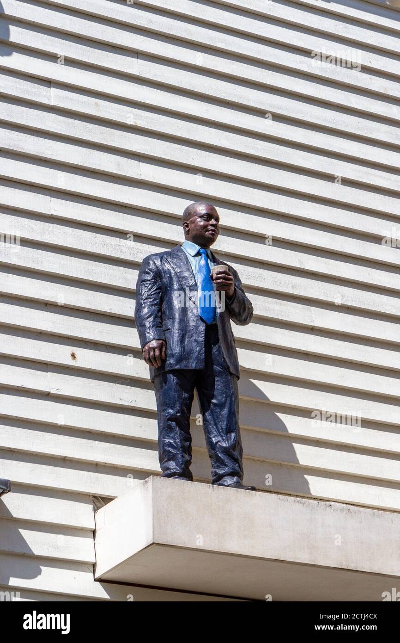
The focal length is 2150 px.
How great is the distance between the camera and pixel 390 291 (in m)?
15.4

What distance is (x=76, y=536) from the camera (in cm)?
1225

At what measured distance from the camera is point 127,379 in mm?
13305

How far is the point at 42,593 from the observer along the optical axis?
11.9 metres

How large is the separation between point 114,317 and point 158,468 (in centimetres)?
112

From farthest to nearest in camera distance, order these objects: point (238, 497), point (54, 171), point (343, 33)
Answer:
point (343, 33), point (54, 171), point (238, 497)

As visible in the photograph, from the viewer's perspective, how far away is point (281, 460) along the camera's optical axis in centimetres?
1361

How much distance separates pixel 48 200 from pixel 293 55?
3133 mm

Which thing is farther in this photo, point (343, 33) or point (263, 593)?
point (343, 33)

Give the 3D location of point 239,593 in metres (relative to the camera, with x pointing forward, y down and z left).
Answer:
(12.73, 1.61, -0.24)

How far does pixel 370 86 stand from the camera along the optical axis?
53.9 ft

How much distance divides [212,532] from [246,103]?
4.76 m

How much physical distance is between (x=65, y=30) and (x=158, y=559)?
177 inches

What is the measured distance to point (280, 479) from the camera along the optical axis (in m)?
13.5

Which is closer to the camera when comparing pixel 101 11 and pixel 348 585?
pixel 348 585

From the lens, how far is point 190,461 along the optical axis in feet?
40.4

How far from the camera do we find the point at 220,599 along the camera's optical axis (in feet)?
41.5

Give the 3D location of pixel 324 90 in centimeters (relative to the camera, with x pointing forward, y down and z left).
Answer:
(1606, -172, -93)

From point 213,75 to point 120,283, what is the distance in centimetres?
237

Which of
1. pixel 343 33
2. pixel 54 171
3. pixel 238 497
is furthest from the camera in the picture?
pixel 343 33

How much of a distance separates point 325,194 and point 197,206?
2.35 meters

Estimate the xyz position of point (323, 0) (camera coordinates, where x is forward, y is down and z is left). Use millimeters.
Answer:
(16578, -2472, -950)

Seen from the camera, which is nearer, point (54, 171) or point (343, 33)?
point (54, 171)
